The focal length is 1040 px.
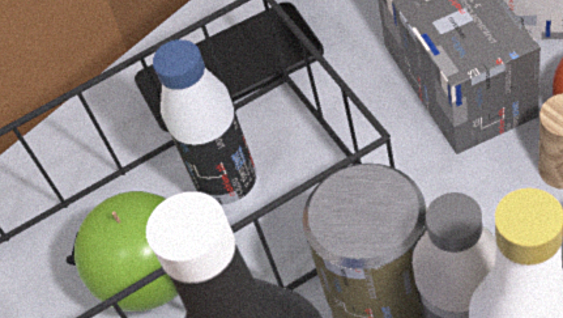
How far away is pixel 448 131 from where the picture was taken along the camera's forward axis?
0.748 m

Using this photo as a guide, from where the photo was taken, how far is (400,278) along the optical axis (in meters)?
0.611

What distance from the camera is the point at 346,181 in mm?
626

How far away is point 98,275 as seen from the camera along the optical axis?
0.680 metres

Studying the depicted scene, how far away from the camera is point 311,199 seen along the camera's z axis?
0.623 m

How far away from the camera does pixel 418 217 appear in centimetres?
60.1

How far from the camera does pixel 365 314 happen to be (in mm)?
641
